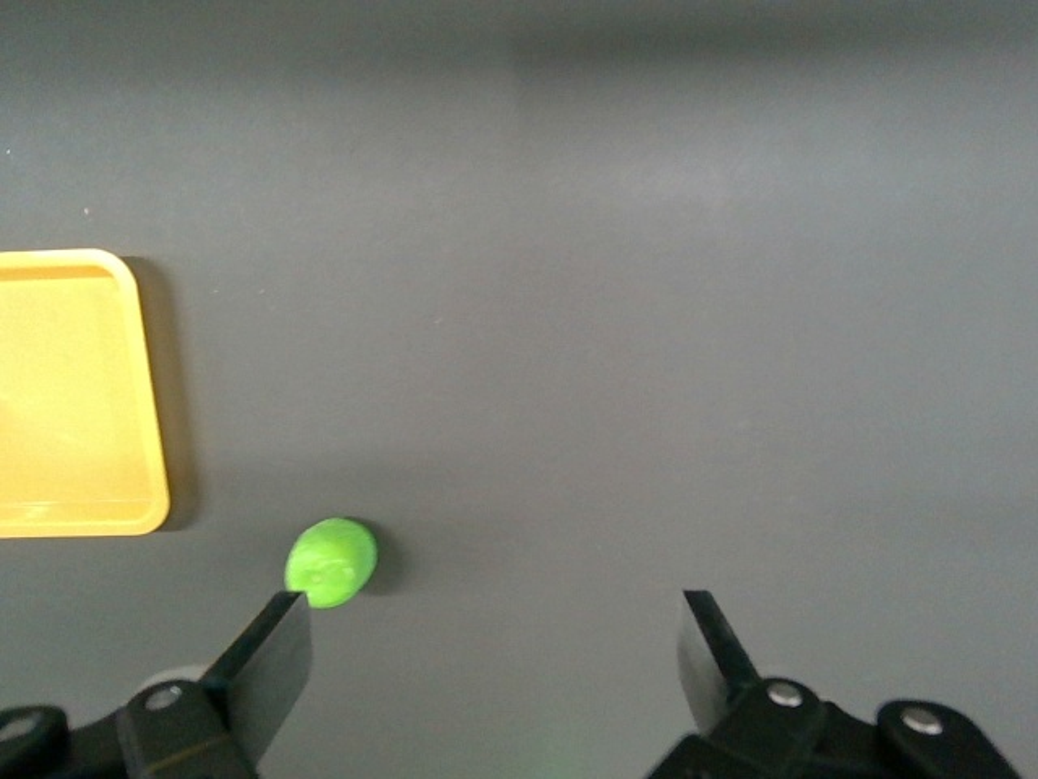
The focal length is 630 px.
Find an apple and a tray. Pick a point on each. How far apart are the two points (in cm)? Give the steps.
Apple: pixel (331, 563), depth: about 55.1 cm
Tray: pixel (78, 398), depth: about 59.6 cm
Offset across the image: about 29.6 cm
Depth offset = 59.6 - 55.1 = 4.5 cm
Straight-line distance = sqrt(offset across the image^2 + depth offset^2) = sqrt(29.6^2 + 4.5^2) = 29.9 cm
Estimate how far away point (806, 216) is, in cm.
53.9
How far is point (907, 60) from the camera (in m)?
0.514
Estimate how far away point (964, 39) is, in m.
0.509
